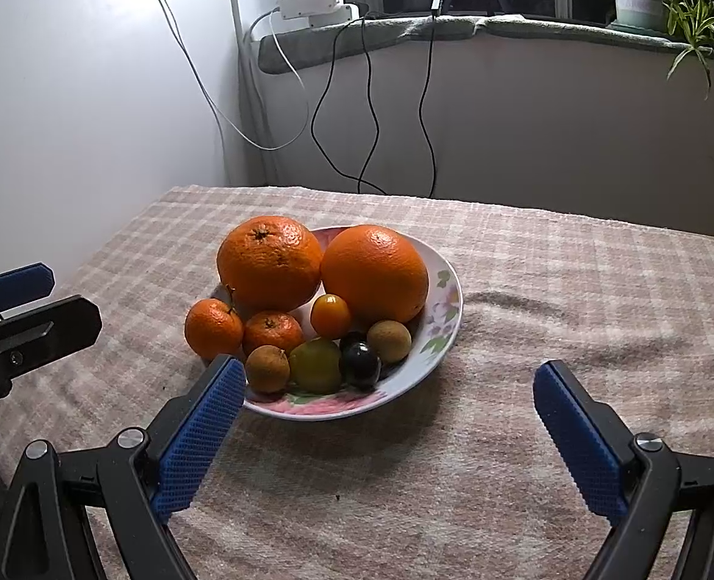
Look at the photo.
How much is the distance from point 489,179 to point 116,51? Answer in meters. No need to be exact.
0.66 metres
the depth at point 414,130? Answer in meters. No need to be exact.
0.60 metres
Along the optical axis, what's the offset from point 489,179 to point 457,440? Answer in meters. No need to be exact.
-0.43 metres
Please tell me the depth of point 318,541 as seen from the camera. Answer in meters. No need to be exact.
0.15 metres
